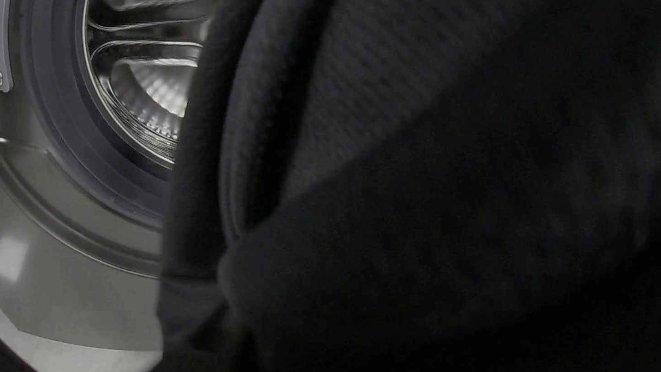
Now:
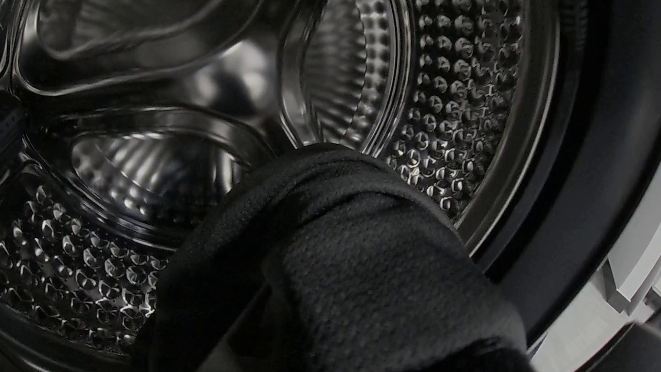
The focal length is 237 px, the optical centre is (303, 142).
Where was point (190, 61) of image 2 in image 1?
[198, 17]
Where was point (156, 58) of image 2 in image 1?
[178, 13]
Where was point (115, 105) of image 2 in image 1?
[149, 40]
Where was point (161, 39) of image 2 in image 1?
[182, 3]
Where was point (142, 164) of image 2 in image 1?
[158, 81]
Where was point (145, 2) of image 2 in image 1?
out of view
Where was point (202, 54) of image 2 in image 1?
[205, 14]
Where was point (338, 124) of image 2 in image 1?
hidden
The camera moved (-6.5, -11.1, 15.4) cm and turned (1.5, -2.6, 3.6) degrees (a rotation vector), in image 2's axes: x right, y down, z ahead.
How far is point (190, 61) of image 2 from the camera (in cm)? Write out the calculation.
Same point in image 1: (198, 17)
Lens distortion: too large to triangulate
Depth ≈ 20.6 cm
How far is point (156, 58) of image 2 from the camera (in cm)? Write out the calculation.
Same point in image 1: (178, 13)
Lens distortion: too large to triangulate
Depth ≈ 19.5 cm
